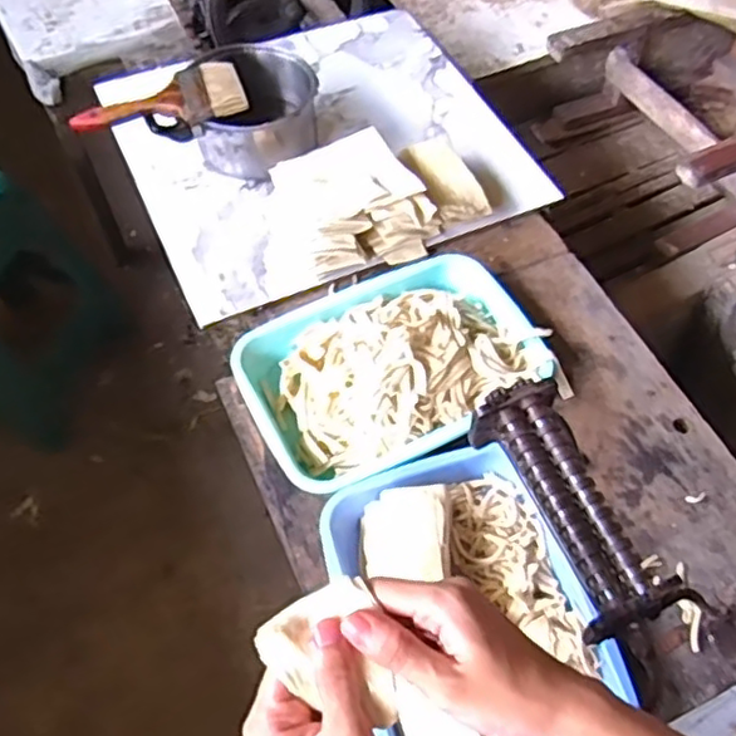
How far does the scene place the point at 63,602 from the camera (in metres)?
1.557

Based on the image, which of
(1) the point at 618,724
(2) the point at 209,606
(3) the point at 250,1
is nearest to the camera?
(1) the point at 618,724

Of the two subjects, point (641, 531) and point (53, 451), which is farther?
point (53, 451)

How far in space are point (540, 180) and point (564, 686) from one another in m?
0.769

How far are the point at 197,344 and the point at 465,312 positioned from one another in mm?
1147

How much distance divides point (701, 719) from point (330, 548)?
1.042 m

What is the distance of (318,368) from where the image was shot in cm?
82.0

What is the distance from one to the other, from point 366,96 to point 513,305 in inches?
18.41

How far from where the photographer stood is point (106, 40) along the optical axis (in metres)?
1.645

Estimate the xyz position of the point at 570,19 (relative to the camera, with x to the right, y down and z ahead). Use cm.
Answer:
(42.6, -71.8, 156.3)

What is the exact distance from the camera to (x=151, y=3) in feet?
5.617

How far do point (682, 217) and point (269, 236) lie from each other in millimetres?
1004

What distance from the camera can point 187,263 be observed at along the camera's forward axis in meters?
0.963

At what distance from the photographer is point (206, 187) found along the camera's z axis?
1.056 meters

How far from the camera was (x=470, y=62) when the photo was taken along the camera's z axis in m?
1.537

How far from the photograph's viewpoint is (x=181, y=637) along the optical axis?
1.506 meters

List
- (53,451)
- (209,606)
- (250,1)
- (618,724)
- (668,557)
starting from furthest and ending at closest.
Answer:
(53,451), (209,606), (250,1), (668,557), (618,724)

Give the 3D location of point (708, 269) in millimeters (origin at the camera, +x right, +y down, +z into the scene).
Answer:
(560, -161, 1180)

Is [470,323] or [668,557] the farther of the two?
[470,323]

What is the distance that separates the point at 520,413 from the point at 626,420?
1.068 feet

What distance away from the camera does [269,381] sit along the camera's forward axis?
0.843m

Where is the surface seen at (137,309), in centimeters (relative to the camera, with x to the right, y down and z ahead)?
(-55.0, -13.5, 193.5)

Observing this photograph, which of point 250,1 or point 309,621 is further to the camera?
point 250,1
